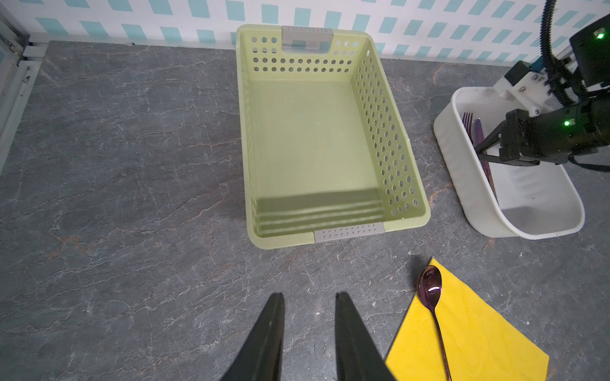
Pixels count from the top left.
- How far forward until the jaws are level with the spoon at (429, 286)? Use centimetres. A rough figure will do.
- about 14 centimetres
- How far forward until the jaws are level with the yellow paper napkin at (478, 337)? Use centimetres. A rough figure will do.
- about 11 centimetres
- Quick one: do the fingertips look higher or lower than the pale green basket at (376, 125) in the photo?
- lower
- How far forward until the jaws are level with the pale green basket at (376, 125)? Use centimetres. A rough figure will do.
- about 28 centimetres
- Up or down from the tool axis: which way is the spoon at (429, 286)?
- down
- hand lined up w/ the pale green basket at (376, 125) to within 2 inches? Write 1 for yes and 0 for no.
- 0
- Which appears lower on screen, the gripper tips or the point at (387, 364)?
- the point at (387, 364)
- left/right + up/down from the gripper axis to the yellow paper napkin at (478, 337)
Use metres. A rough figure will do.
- 0.23 metres right, 0.22 metres down
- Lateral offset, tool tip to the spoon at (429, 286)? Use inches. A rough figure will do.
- 6 inches right
